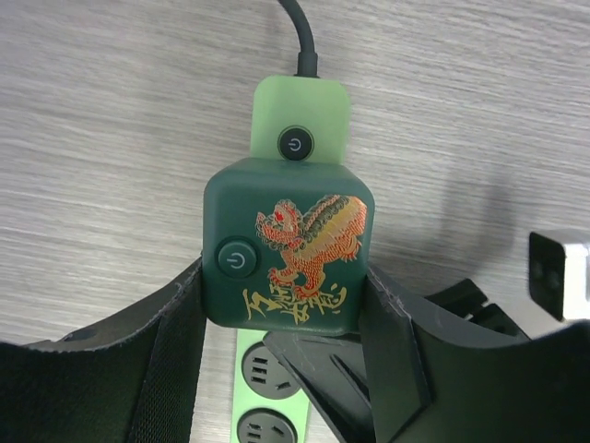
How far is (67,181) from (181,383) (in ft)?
0.59

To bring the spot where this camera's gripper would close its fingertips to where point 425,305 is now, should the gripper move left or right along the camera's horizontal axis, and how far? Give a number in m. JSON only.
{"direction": "right", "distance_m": 0.038}

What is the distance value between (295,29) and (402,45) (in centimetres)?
6.5

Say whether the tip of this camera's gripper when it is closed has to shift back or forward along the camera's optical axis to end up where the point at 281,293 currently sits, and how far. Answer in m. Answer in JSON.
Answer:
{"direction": "back", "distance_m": 0.025}

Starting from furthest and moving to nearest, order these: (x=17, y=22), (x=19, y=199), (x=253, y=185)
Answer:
(x=19, y=199) > (x=17, y=22) > (x=253, y=185)

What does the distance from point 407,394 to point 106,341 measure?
7.0 centimetres

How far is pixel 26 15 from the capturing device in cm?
20.4

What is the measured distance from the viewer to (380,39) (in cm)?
21.5

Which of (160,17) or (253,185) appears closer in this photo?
(253,185)

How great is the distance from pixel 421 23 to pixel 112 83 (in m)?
0.19

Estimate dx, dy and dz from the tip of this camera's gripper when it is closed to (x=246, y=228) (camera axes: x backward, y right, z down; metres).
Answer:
(0.029, -0.013, -0.017)

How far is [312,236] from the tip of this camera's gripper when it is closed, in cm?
3.3

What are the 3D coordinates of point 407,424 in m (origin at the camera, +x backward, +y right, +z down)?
(-0.089, 0.027, 0.050)

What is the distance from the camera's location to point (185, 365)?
109 mm

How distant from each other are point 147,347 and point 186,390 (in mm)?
39

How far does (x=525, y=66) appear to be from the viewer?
8.76 inches

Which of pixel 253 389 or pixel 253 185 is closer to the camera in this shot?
pixel 253 185

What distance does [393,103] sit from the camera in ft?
0.73

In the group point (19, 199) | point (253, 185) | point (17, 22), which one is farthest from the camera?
point (19, 199)

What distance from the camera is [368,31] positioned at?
21.4 cm

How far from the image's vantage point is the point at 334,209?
4.68 inches

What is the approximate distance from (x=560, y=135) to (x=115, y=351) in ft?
0.91

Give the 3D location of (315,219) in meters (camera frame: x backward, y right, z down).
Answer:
(-0.119, 0.007, -0.001)

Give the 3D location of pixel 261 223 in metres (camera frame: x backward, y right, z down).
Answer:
(-0.120, -0.011, 0.000)

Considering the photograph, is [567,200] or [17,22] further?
[567,200]

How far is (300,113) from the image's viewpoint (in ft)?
0.57

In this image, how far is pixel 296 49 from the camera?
215 mm
